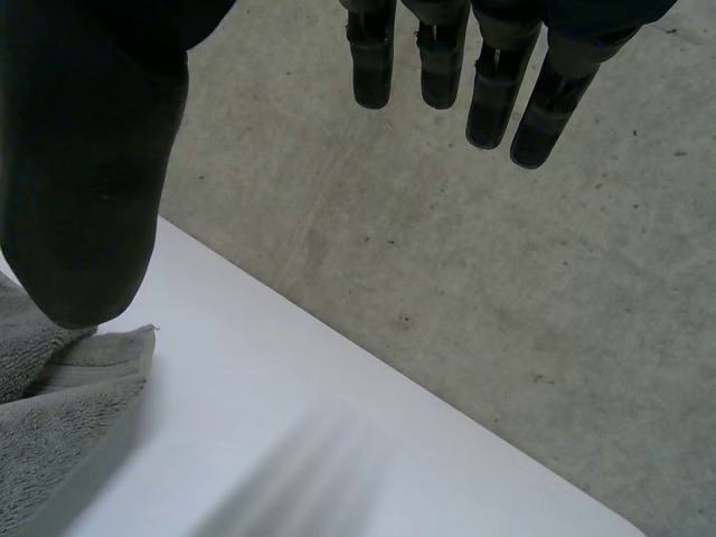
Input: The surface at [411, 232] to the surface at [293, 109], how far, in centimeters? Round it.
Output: Around 27 cm.
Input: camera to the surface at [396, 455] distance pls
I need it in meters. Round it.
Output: Depth: 0.49 m.
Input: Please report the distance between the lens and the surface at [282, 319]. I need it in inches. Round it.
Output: It's roughly 26 in from the lens.
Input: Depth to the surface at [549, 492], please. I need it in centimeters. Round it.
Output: 57 cm, roughly.
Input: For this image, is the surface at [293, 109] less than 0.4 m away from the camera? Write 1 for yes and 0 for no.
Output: 0
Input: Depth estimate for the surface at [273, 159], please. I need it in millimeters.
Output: Depth: 709 mm.
